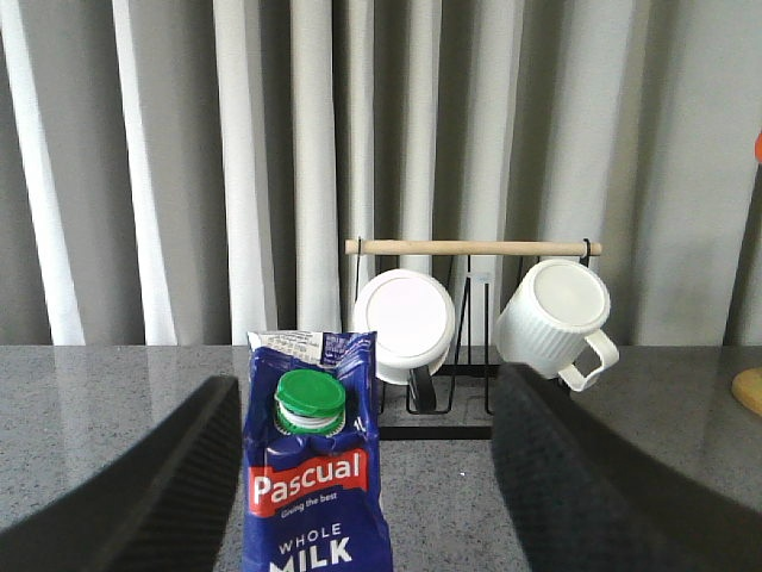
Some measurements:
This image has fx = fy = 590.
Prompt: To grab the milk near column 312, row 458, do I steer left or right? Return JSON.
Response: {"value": "left"}

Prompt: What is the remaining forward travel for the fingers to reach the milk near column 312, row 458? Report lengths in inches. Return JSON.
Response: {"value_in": 4.0}

